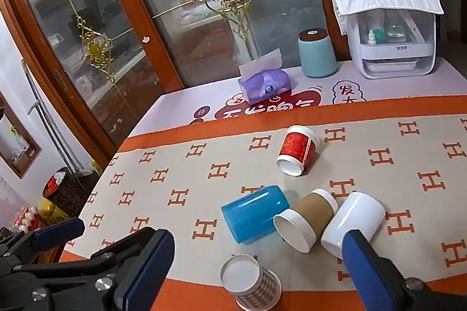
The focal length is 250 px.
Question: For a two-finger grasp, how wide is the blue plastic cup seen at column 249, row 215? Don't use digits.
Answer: one hundred millimetres

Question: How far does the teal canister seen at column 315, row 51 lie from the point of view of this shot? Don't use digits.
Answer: six hundred fifty-five millimetres

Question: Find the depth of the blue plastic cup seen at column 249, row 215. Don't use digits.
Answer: three hundred eighty-three millimetres

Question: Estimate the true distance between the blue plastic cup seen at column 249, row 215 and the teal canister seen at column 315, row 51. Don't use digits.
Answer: five hundred seventeen millimetres

